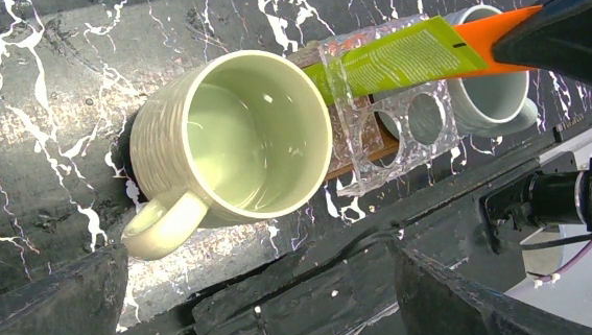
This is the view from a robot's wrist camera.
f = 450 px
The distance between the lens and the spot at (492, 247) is 0.525 m.
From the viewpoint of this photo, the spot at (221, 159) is 0.309 m away.
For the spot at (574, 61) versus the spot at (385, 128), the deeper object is the spot at (385, 128).
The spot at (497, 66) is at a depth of 0.269 m.
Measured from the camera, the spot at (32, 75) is 0.284 m away.
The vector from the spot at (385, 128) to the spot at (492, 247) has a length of 0.292 m.
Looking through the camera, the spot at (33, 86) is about 0.284 m away.
